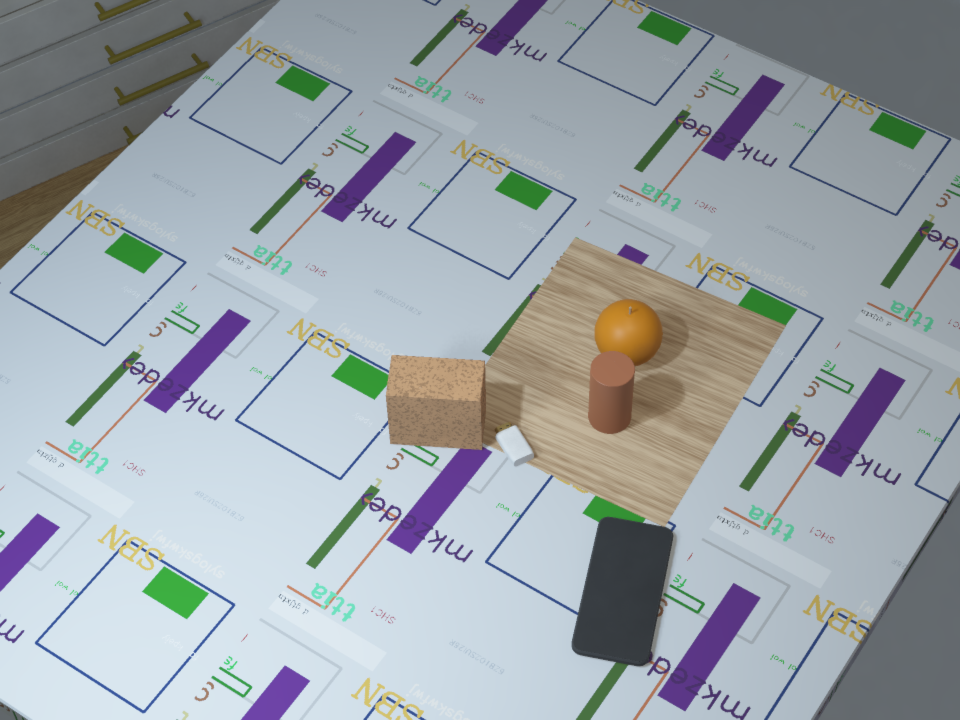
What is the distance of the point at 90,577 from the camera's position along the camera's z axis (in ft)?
6.418

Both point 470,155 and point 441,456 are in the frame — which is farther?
point 470,155

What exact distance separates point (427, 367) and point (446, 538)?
173mm

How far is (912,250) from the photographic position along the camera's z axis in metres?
2.190

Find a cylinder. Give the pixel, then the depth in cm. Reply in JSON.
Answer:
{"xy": [611, 392], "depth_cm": 198.9}

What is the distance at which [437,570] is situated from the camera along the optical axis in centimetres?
195.5

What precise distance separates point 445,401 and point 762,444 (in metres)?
0.334

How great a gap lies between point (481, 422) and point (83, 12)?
4.196 feet

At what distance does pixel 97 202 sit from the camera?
2252 millimetres

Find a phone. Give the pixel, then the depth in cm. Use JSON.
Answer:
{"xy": [622, 591], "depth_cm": 192.7}

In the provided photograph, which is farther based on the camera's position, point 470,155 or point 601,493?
point 470,155

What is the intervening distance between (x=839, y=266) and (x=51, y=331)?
862mm

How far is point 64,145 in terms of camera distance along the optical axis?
3.143m

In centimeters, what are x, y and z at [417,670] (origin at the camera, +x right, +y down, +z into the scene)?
(-6.0, 29.6, 188.9)

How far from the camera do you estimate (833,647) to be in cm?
189.6

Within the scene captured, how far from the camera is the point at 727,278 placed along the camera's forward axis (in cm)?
217.0

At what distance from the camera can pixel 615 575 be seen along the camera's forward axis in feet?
6.359

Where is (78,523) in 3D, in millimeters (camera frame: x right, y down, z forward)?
(-404, 164, 1994)
